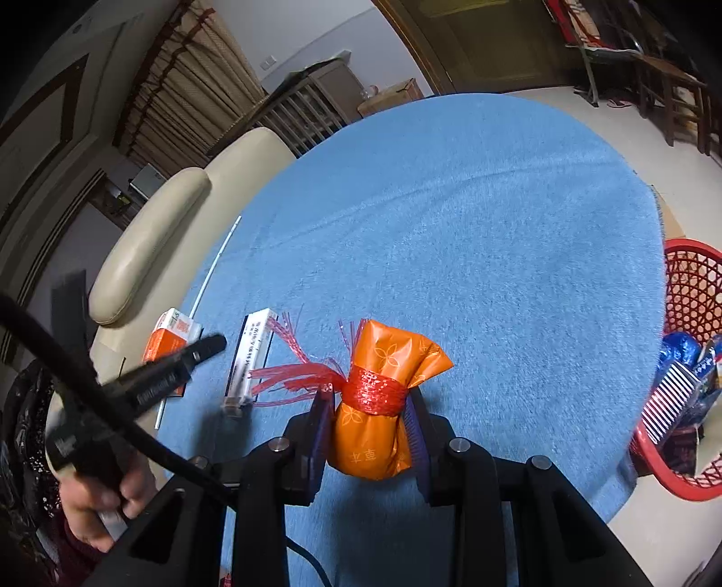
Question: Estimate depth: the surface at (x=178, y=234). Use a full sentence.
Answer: The depth of the surface at (x=178, y=234) is 60.9 centimetres.

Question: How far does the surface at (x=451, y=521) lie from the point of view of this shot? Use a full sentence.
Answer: The distance between the lens and the surface at (x=451, y=521) is 11.7 centimetres.

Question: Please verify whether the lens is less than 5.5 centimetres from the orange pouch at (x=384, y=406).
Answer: no

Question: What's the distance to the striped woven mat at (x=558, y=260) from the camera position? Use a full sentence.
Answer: I don't see the striped woven mat anywhere in the frame.

